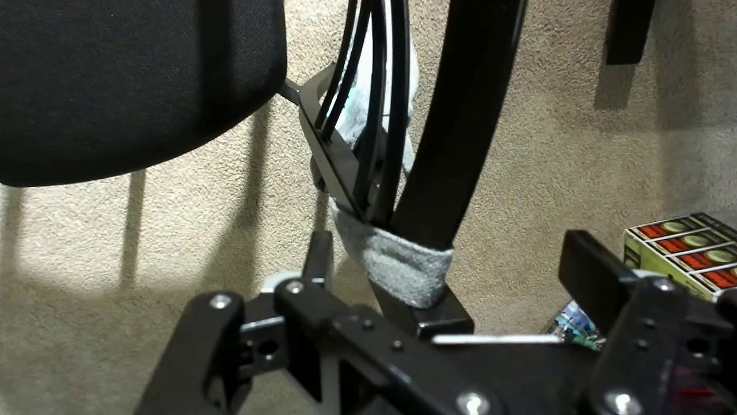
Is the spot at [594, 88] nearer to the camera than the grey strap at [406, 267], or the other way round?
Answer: The grey strap at [406, 267]
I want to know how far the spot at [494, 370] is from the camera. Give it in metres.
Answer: About 0.09 m
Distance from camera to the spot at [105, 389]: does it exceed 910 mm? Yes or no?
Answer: Yes
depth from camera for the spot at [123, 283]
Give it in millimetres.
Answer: About 1159 mm
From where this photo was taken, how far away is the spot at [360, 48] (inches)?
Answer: About 13 in
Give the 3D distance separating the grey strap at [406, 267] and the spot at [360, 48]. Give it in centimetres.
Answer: About 21 cm
